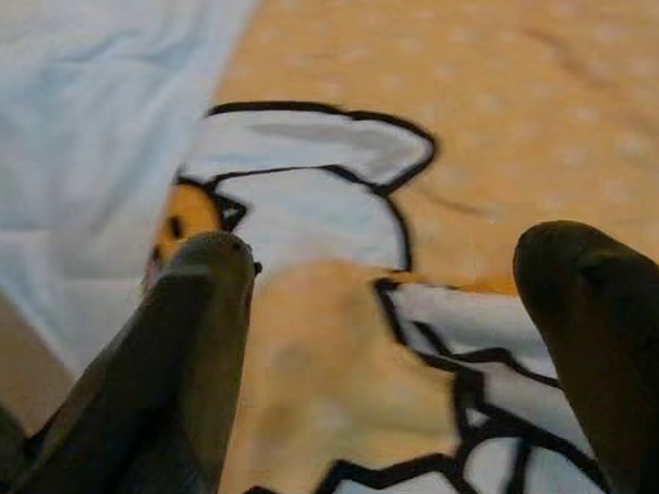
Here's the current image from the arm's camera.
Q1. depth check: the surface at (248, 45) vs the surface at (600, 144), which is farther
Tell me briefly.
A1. I'd go with the surface at (248, 45).

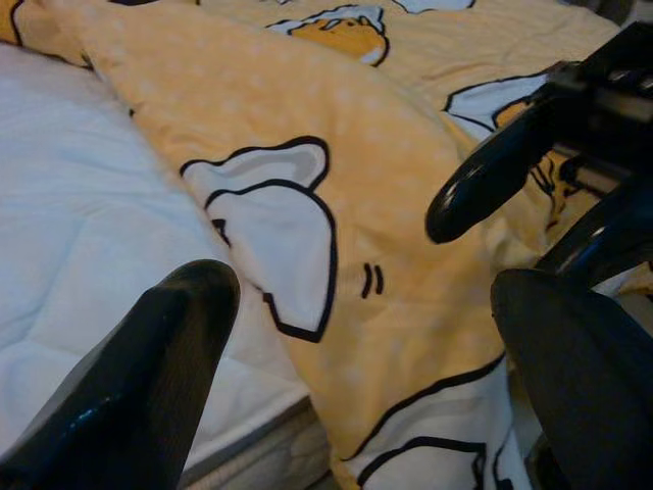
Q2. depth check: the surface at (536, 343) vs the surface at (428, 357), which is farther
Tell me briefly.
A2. I'd go with the surface at (428, 357).

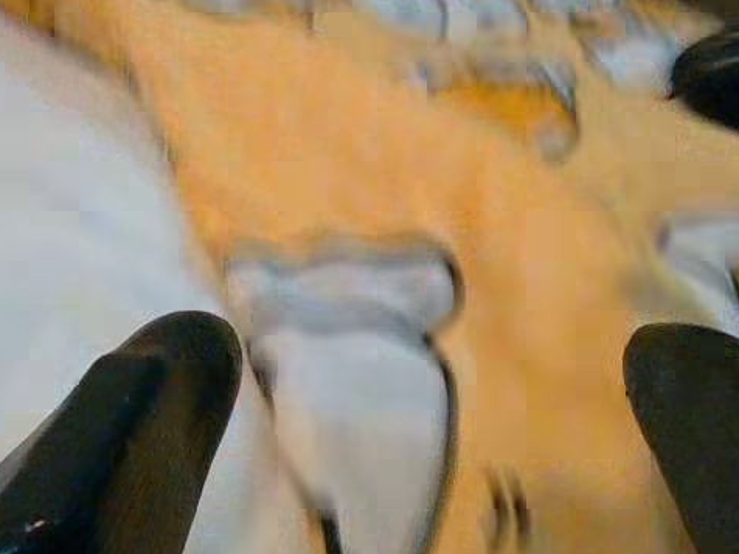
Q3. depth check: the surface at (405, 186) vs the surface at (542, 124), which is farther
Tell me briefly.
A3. I'd go with the surface at (542, 124).

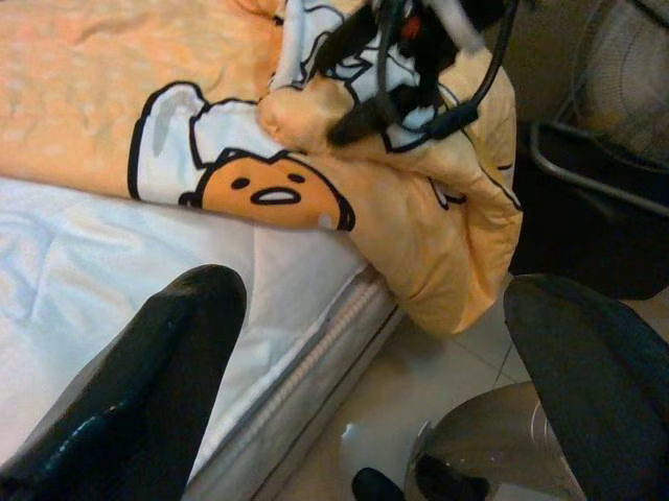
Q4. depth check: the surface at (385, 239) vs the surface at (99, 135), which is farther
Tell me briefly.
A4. I'd go with the surface at (385, 239).

